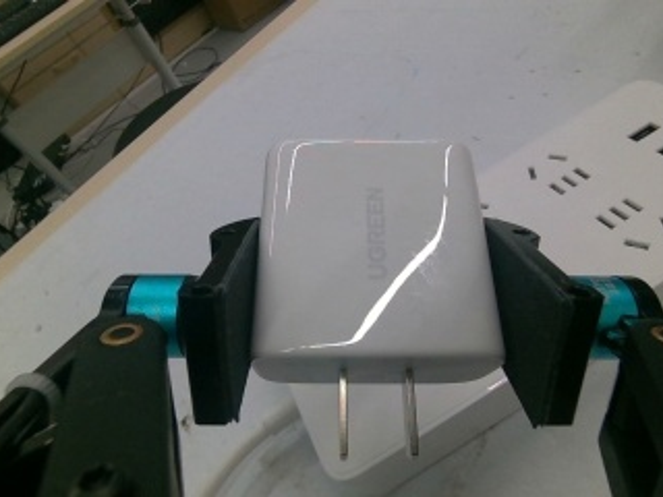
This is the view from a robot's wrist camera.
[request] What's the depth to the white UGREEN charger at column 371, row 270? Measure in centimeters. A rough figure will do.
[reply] Approx. 8 cm
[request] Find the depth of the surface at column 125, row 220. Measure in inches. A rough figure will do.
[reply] Approx. 14 in
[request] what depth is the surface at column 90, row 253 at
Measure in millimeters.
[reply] Approx. 335 mm
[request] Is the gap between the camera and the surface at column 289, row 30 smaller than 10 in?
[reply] No
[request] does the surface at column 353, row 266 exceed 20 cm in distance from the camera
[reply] No
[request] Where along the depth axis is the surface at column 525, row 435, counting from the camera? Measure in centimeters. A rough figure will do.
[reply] Approx. 16 cm
